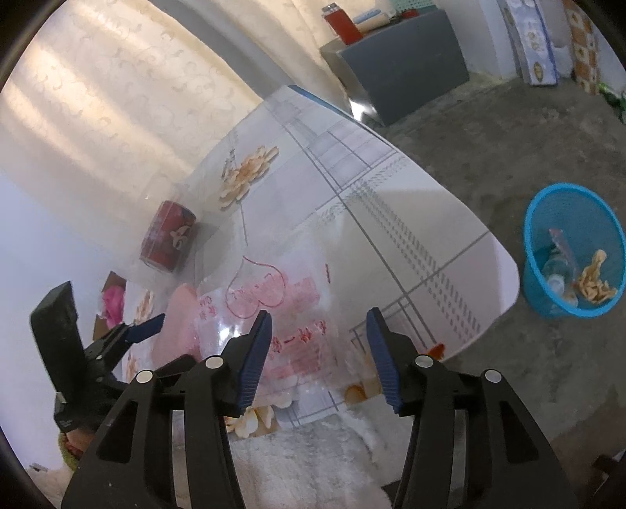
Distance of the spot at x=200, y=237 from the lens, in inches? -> 13in
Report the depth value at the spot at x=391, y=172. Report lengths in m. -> 0.15m
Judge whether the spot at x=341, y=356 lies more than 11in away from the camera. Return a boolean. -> false
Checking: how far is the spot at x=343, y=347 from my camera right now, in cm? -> 12cm
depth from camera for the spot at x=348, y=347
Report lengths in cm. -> 12cm
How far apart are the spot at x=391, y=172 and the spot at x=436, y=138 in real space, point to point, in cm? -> 76cm
